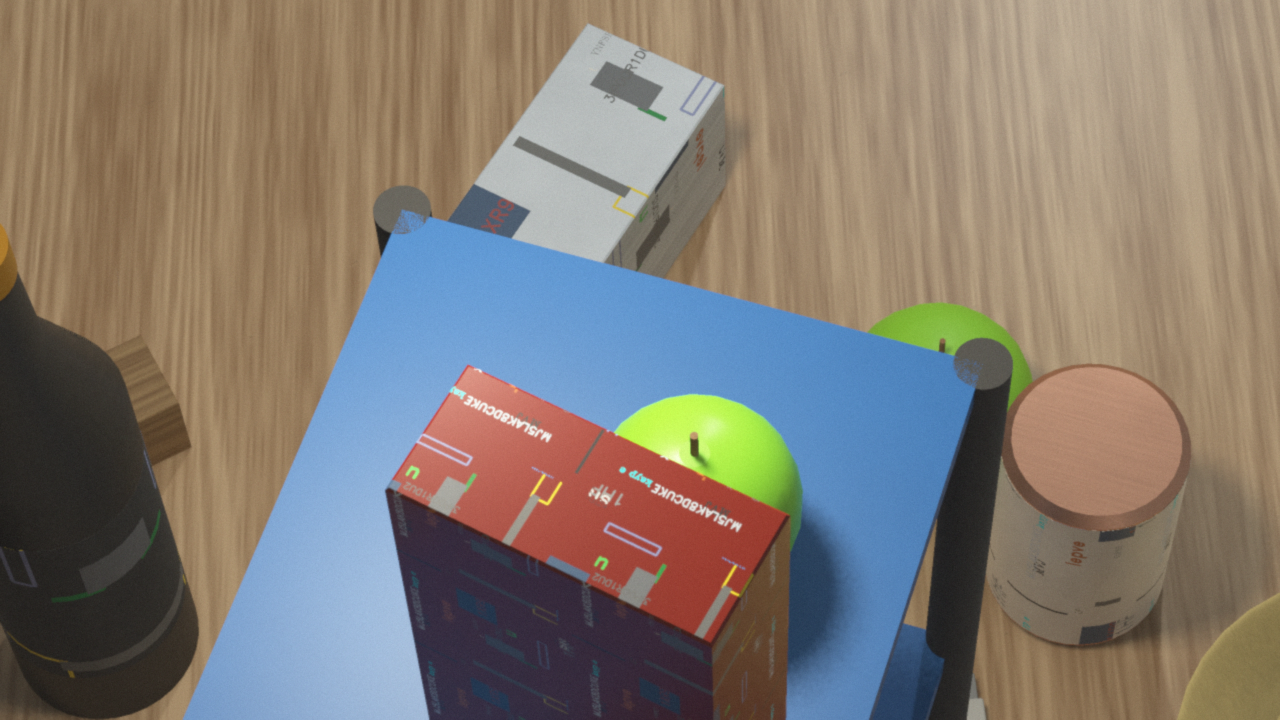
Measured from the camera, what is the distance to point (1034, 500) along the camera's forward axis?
51.90 inches

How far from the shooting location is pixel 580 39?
1.470m

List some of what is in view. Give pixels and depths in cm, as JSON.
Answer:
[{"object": "can", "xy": [1086, 503], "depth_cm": 131.4}]

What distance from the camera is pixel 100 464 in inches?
49.04

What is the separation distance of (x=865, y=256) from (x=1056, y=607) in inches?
8.09

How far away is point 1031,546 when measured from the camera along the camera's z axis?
134.5 cm

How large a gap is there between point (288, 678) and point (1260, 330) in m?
0.628

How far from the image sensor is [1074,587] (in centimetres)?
135.6

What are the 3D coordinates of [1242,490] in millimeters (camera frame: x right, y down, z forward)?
(253, 55, 1439)

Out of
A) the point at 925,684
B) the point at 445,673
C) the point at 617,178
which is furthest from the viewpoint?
the point at 617,178

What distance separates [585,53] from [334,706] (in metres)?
0.545

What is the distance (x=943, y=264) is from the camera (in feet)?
4.922

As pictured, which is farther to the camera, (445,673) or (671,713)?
(445,673)

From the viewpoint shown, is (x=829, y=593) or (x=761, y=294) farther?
(x=761, y=294)

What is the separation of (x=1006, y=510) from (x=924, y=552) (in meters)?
0.349

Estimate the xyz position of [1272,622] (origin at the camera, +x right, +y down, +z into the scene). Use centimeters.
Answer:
(25.8, 10.7, 139.3)

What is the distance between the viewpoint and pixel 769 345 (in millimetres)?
1033

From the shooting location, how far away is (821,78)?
1.552 m
